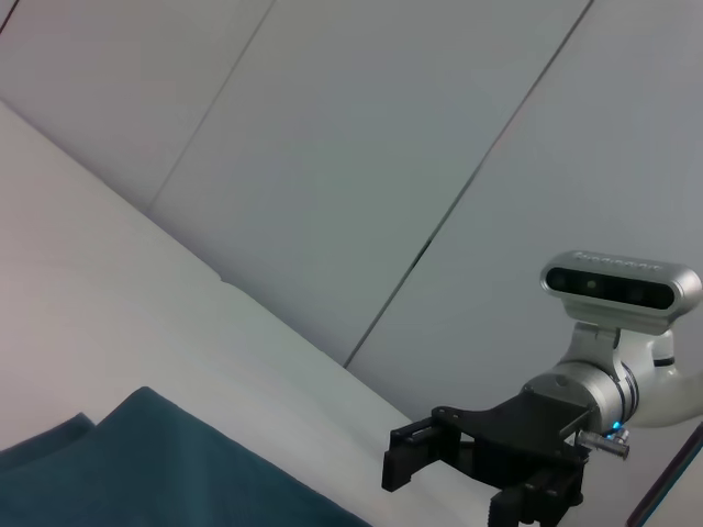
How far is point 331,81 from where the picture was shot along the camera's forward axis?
933mm

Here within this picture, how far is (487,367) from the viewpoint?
851 millimetres

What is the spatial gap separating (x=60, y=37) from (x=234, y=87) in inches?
12.77

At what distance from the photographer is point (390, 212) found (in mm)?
899

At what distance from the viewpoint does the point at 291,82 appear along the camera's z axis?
0.952 m

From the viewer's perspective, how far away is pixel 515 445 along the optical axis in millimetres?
369

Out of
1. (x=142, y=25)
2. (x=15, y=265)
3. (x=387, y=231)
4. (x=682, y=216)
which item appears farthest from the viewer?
(x=142, y=25)

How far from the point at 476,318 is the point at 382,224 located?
176 mm

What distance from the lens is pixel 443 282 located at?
2.862 feet

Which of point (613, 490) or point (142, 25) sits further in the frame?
point (142, 25)

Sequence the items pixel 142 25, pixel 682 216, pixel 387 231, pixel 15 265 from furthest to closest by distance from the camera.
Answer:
1. pixel 142 25
2. pixel 387 231
3. pixel 682 216
4. pixel 15 265

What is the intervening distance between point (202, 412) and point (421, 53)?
0.585 metres

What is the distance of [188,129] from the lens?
39.43 inches

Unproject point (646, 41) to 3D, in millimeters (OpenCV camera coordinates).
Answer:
(361, -272, 808)

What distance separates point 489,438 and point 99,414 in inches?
9.67

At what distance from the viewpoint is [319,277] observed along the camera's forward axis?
0.926m

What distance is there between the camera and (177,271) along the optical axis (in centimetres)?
83.0

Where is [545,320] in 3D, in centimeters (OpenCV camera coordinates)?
(24.9, 6.4, 83.3)

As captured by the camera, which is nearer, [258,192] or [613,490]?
[613,490]

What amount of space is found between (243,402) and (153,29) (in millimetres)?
685

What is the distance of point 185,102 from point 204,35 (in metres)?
0.102

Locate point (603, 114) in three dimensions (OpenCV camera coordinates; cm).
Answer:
(31.5, -18.7, 82.2)
